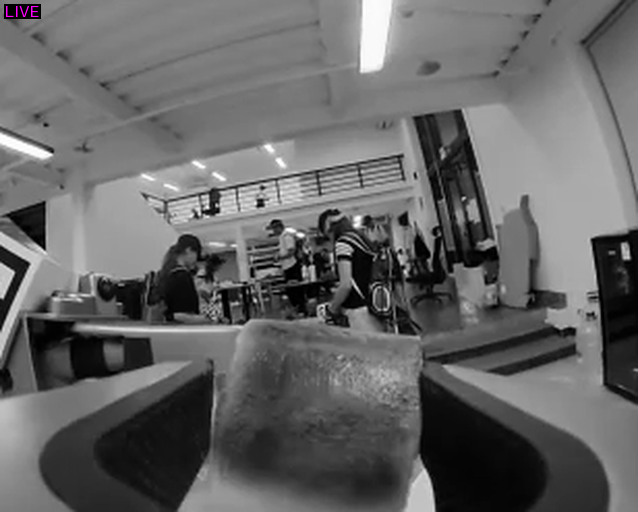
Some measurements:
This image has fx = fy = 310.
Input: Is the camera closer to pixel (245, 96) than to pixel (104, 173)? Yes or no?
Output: yes
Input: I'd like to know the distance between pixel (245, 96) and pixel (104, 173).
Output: 2.25 meters
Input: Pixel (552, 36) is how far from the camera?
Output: 1.96 meters
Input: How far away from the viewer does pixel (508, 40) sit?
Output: 2.33 meters
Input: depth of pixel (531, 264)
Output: 3.37 meters
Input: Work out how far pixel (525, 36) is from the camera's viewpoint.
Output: 2.25 meters
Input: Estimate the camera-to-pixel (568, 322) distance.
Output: 2.81 meters
